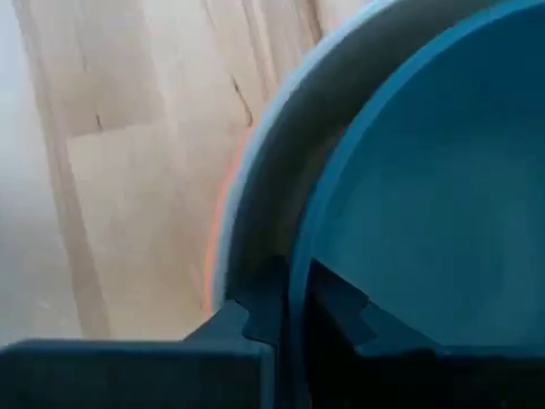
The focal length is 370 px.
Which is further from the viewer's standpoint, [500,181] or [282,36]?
[282,36]

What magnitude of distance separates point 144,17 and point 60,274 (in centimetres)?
11.5

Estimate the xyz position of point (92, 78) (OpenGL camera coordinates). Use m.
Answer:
(-0.076, 0.053, -0.152)

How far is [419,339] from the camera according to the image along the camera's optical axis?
6.1 cm

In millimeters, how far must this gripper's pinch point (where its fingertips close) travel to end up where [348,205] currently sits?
30

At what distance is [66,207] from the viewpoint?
0.148 m

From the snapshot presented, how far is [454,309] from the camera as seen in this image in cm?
14.0

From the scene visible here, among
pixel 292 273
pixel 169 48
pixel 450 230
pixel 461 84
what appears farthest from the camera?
pixel 169 48

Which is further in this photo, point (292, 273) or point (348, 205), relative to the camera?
point (348, 205)

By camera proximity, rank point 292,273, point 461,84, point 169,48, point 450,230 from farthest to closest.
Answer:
point 169,48 > point 450,230 > point 461,84 > point 292,273

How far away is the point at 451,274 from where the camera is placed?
140mm

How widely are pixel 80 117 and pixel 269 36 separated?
9.1 centimetres

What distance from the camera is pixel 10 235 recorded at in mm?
143

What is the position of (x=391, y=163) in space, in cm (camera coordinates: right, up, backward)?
(3.9, 1.4, -12.4)

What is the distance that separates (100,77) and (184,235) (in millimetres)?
76

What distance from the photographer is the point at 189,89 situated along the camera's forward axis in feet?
0.524

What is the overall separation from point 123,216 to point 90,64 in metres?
0.066

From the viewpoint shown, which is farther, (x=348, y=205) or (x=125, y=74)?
(x=125, y=74)

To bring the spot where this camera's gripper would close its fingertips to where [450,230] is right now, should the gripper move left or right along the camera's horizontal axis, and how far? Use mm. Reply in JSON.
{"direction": "right", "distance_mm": 60}

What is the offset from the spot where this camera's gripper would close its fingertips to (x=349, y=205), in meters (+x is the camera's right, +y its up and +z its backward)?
(0.020, 0.020, -0.012)

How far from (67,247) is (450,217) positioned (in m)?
0.151

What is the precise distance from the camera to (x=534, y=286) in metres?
0.145

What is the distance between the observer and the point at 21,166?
145mm

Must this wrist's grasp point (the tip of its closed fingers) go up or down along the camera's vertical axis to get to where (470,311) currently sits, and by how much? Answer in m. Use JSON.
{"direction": "down", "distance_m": 0.020}

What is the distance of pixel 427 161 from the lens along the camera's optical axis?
12.9 centimetres

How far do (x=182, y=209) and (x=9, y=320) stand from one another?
8.2cm

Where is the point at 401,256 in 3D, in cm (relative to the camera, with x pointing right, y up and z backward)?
(4.6, -1.8, -13.3)
